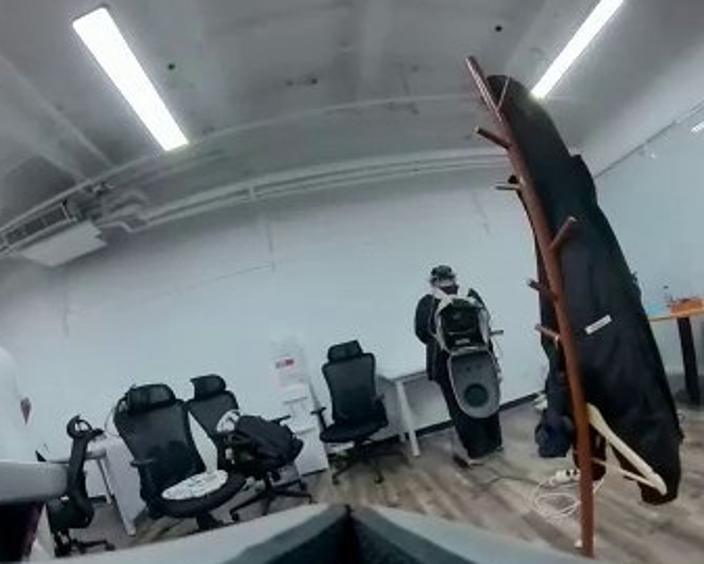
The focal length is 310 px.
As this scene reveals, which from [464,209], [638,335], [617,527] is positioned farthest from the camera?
[464,209]

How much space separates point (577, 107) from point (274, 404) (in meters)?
5.00

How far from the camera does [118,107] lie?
232.3cm

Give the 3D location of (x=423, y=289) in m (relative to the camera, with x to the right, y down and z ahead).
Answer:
(0.776, 0.068, 3.450)

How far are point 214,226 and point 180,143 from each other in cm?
124.4

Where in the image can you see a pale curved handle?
(642, 464)

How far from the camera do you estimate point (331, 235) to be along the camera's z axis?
354.8cm

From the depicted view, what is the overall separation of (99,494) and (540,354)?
5377 millimetres

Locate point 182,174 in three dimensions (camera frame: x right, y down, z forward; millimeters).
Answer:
(-1866, -1270, 3339)

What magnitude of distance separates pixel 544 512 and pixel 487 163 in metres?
3.57

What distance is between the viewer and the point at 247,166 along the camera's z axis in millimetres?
3417

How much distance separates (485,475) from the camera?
1830 millimetres

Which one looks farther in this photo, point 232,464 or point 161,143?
point 161,143

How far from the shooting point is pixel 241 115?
11.132ft

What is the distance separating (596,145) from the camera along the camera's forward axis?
330.6 centimetres

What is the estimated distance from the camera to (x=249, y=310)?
3250 millimetres

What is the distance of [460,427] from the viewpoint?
215.2 centimetres

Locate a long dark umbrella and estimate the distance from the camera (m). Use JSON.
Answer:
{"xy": [615, 347], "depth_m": 0.578}

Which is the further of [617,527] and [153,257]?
[153,257]
